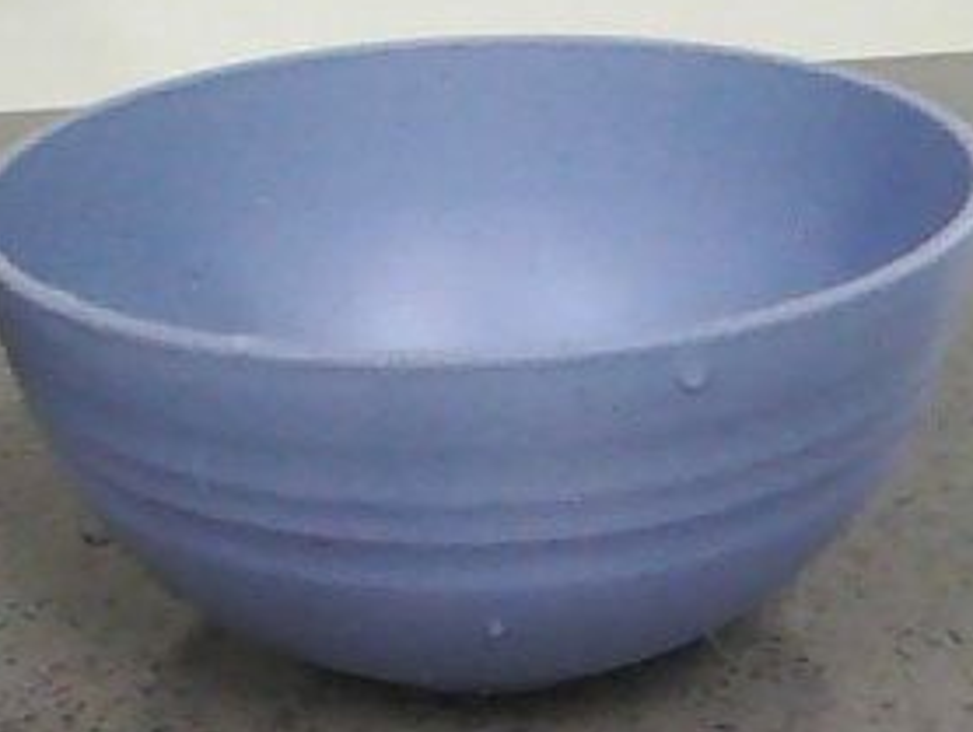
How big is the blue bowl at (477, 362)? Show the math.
Physical size ≈ 12.1 cm
Opposite edges: (12, 364), (936, 364)
Size in the image = 936 - 12 = 924 px
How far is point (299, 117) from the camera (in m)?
0.314
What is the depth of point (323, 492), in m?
0.206
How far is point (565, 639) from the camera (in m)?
0.223
